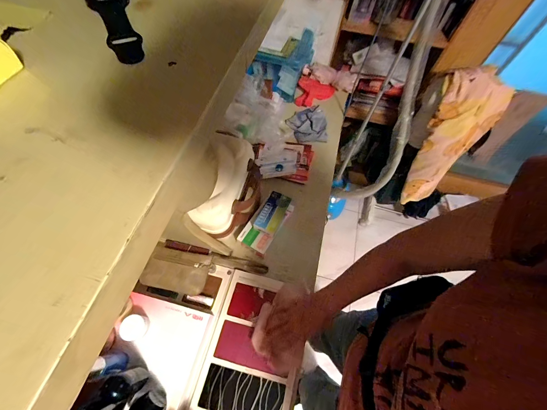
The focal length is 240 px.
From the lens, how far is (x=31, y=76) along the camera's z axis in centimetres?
18.3

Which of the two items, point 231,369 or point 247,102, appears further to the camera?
point 247,102

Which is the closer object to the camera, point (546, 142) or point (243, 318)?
point (243, 318)

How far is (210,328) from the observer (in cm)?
58.9

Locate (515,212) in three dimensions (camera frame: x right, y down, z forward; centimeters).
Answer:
(24.5, 0.8, 24.3)

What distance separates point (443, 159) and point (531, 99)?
1.112 ft

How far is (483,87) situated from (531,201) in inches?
35.56

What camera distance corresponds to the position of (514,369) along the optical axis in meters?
0.19

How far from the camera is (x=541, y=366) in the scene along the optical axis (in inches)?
6.98

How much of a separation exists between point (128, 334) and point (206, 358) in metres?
0.18

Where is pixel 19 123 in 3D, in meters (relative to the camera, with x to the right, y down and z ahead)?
(-0.173, -0.055, 0.164)

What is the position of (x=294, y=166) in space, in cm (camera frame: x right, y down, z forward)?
(7.1, -12.9, 81.3)

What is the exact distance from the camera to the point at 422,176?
43.55 inches

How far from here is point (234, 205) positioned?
0.64 metres

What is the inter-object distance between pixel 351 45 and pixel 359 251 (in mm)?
1237

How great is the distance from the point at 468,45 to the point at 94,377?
5.118 ft

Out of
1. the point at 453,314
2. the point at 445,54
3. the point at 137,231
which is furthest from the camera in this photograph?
the point at 445,54

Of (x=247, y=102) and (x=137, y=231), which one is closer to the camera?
(x=137, y=231)

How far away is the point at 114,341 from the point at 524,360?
0.63m

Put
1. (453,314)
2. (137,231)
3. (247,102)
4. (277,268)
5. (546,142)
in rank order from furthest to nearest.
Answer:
(546,142), (247,102), (277,268), (453,314), (137,231)

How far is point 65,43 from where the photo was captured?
199 millimetres

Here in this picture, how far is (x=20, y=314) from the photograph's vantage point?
0.11m

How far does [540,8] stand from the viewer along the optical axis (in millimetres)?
860
